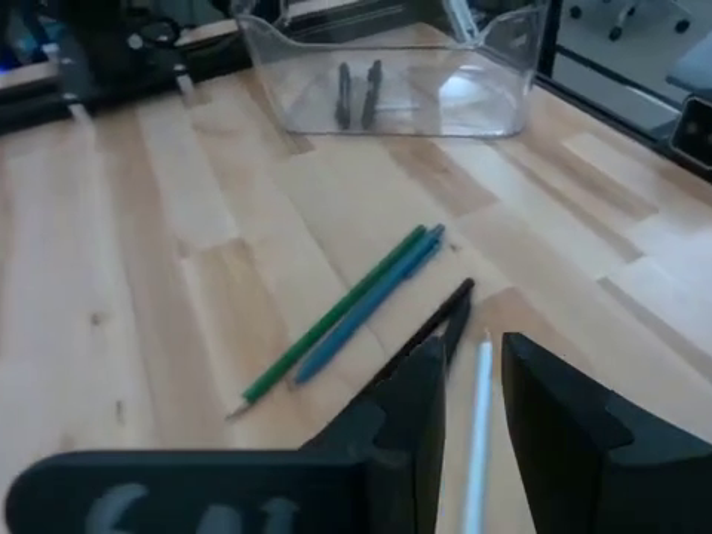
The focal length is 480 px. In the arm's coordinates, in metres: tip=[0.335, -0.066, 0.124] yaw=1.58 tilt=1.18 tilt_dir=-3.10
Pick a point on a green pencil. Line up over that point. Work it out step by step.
Green pencil: pixel (270, 377)
Going straight down, the gripper lands: below the picture
Gap right in the picture: about -0.106 m
Gap up in the picture: about 0.085 m
Picture right, in the arm's axes = (cos(yaw), sin(yaw)) = (cos(1.58), sin(1.58)) = (-0.009, 1.000)
Picture up, in the arm's axes = (-sin(yaw), cos(yaw)) = (-1.000, -0.009)
Move = gap right * picture right + gap up * picture up = -0.106 * (-0.009, 1.000) + 0.085 * (-1.000, -0.009) = (-0.084, -0.107) m
New position = tip + move = (0.335, -0.066) + (-0.084, -0.107) = (0.251, -0.173) m
Length of the move = sqrt((-0.084)^2 + (-0.107)^2) = 0.136 m
Already lined up (within 0.02 m)? 0.136 >= 0.02, so no
